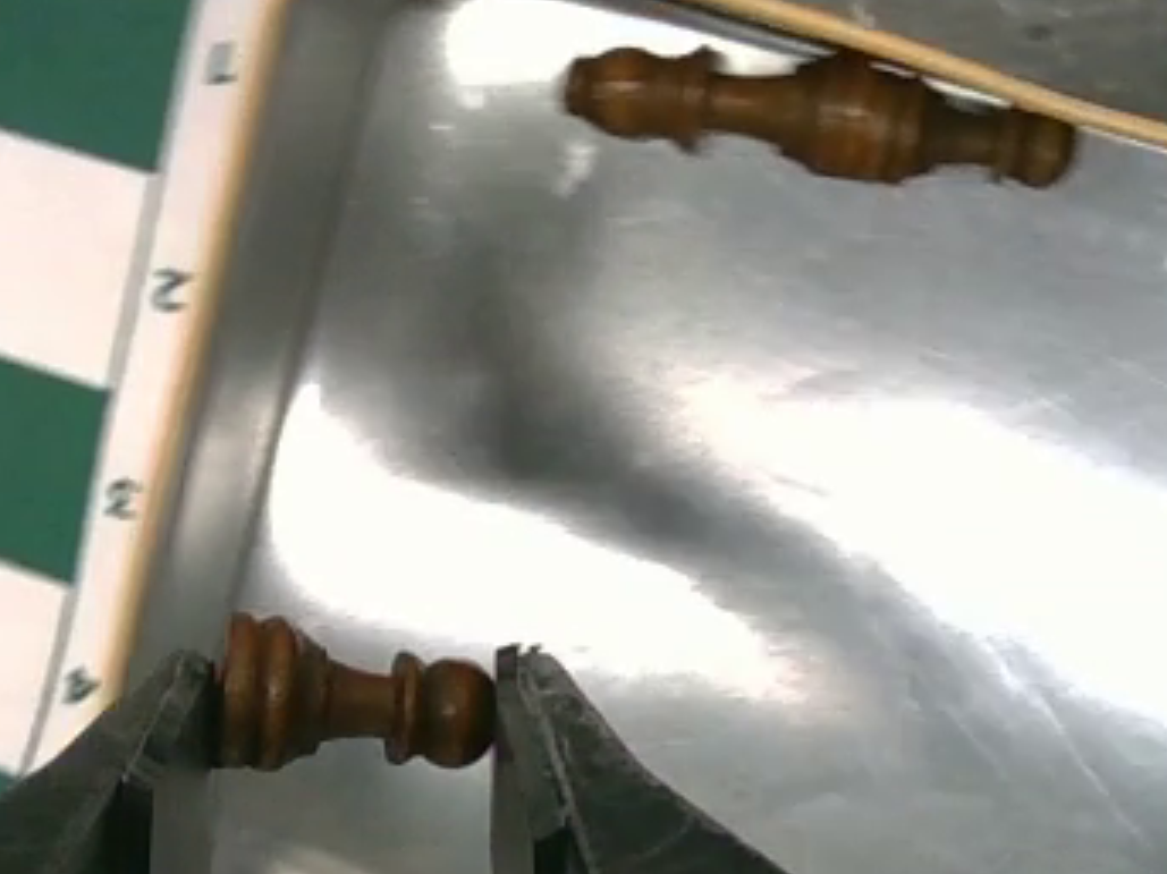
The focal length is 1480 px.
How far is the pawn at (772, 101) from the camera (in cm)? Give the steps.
Actual size ~ 6.6 cm
Edges: (576, 64), (1071, 158)
Size in pixels = sqrt((1071 - 576)**2 + (158 - 64)**2) = 504 px
Depth = focal length * actual size / size in pixels = 1480 * 6.6 / 504 = 19.4 cm
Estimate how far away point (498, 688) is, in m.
0.140
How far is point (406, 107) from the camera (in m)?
0.223
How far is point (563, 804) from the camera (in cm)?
10.0
